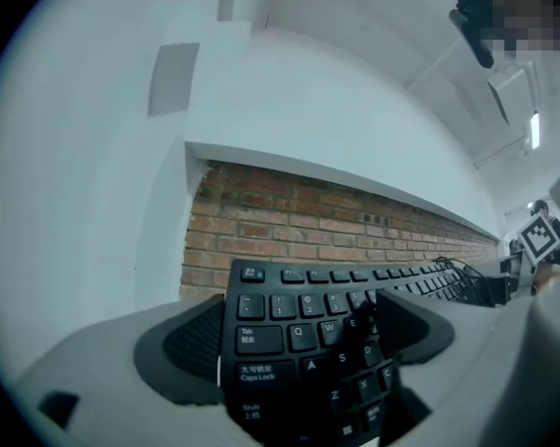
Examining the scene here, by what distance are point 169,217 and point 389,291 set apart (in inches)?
19.34

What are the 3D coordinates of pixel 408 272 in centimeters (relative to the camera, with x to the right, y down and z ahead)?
(11.5, 4.5, 10.4)

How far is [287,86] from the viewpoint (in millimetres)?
481

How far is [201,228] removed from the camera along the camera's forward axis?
0.485m

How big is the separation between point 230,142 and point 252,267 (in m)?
0.433

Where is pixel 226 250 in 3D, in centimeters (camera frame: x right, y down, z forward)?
(-17.5, 8.7, 48.3)

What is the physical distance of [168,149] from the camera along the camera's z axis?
0.331 metres

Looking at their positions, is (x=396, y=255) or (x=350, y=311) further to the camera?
(x=396, y=255)

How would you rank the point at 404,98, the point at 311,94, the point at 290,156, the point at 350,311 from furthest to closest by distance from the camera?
the point at 404,98 → the point at 311,94 → the point at 290,156 → the point at 350,311

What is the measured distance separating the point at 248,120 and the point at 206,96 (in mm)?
180

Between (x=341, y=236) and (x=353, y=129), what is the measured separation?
1.488 ft

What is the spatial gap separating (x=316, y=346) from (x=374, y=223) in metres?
0.696

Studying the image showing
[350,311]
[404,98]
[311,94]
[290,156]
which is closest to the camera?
[350,311]

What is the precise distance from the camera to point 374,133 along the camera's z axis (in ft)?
1.763

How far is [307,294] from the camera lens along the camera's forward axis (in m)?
0.091

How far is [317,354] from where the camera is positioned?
0.067 metres

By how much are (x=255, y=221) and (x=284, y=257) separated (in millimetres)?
159

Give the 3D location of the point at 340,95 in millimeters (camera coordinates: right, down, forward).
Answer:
(246, -565, 506)

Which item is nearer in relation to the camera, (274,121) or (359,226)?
(274,121)

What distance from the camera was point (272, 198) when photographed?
55.7 centimetres

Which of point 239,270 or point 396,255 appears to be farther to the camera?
point 396,255

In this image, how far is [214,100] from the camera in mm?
414

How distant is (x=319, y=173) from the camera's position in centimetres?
51.7
